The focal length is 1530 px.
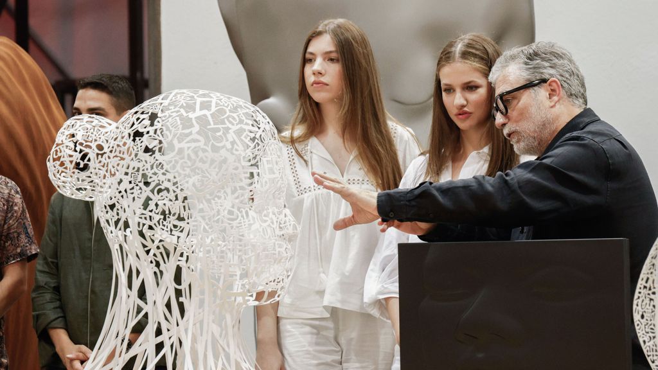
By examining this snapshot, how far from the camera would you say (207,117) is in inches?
128

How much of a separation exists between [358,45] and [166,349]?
203 centimetres

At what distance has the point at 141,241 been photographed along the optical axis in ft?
10.9

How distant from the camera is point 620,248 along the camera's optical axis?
2.61m

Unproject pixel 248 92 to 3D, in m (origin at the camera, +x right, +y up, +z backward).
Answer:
(-0.33, 0.39, -6.36)

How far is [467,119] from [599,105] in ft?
4.81

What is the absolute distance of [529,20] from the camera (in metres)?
5.93

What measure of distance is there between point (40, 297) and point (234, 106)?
1.59 metres

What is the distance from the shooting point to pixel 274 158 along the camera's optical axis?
134 inches

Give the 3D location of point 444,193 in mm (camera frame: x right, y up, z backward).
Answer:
(253, -18, -3344)

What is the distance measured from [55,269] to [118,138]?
1.63 metres

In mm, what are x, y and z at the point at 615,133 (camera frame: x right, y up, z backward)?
(655, 117, -3506)

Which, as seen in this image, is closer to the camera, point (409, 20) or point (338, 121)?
point (338, 121)

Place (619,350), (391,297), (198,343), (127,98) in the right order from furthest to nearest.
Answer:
(127,98) > (391,297) > (198,343) > (619,350)

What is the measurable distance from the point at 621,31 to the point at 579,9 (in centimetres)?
20

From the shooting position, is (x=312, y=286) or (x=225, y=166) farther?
(x=312, y=286)

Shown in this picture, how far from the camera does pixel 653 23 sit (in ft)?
18.7

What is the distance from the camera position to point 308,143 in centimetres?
490

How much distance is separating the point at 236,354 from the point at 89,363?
0.32 meters

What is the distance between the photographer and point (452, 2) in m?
6.05

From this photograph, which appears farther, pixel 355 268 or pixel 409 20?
pixel 409 20

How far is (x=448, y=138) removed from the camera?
4570 millimetres

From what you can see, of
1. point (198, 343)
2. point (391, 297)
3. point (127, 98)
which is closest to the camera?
point (198, 343)
